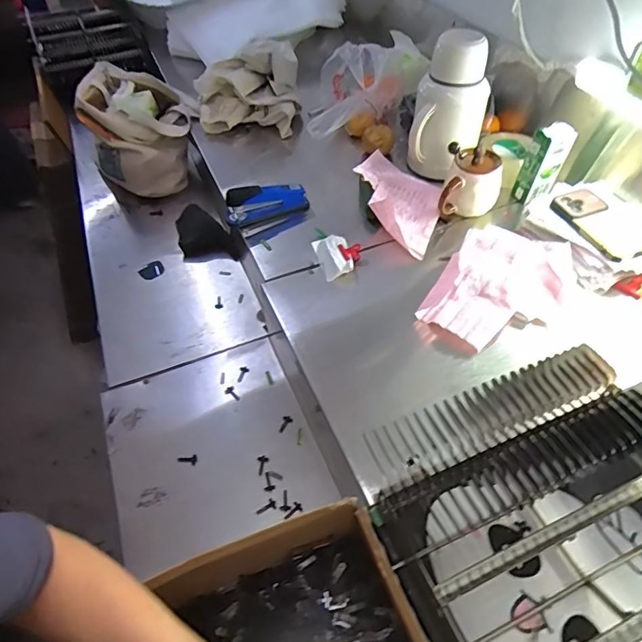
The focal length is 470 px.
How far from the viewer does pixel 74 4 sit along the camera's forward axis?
1760 millimetres

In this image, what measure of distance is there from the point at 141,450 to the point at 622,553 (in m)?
0.625

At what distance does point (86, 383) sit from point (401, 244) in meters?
1.411

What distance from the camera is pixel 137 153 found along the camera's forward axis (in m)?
1.068

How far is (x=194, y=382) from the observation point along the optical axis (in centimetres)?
79.3

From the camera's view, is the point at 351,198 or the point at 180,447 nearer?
the point at 180,447

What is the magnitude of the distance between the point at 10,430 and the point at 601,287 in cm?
169.9

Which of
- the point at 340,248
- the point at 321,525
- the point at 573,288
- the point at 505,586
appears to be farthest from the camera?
the point at 340,248

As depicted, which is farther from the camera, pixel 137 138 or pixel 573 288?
pixel 137 138

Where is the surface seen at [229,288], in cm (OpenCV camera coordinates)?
(-18.5, -6.6, 94.4)

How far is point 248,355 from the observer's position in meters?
0.823

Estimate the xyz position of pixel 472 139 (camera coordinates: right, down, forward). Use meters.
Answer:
(0.288, -0.344, 0.888)

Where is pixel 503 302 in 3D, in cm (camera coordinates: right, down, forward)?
(26.6, -2.7, 68.2)

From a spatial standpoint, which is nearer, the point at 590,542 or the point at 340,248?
the point at 590,542

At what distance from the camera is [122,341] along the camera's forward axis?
86.5cm

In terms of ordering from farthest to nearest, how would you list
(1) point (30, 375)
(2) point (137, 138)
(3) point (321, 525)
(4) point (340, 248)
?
(1) point (30, 375) > (2) point (137, 138) > (4) point (340, 248) > (3) point (321, 525)

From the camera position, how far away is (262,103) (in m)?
1.069

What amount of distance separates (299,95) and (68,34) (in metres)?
0.858

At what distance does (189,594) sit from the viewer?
52.9cm

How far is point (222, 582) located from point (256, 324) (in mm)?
451

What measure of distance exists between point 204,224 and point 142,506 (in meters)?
0.579

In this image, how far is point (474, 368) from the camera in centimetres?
63.5

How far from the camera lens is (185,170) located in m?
1.135
